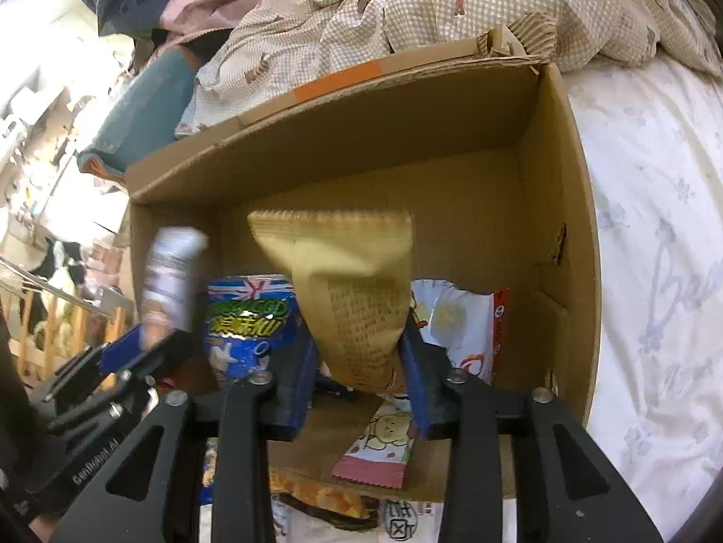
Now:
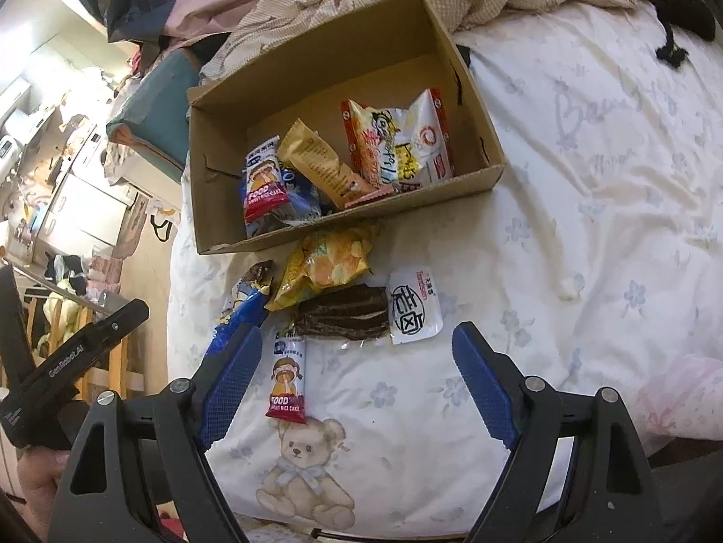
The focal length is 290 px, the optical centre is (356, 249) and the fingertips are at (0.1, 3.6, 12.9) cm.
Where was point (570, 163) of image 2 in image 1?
[642, 373]
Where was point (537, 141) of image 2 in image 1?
[619, 332]
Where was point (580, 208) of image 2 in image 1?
[628, 435]
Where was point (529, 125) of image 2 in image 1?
[616, 302]
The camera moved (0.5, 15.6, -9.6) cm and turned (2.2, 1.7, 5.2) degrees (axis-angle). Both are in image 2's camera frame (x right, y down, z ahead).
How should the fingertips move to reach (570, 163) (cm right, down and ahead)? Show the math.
Same point in image 1: (642, 373)
Lens distortion: too large to triangulate
Depth ~ 20.9 cm
Right of the camera ~ 20.2 cm
Down from the camera ~ -8.1 cm
From the fingertips = (right, down, depth) - fingertips = (20.2, -8.1, 20.9) - (0.1, 3.6, 12.9) = (20.1, -11.7, 8.0) cm
Would the fingertips close on that exact spot? no
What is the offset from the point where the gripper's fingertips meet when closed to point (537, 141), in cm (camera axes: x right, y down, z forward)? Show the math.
Same point in image 1: (619, 332)
Lens distortion: too large to triangulate
Depth ~ 23.3 cm
Right of the camera ~ 18.1 cm
Down from the camera ~ -10.9 cm
From the fingertips = (right, down, depth) - fingertips = (18.1, -10.9, 23.3) - (0.1, 3.6, 12.9) = (18.0, -14.5, 10.4) cm
Would the fingertips close on that exact spot? no
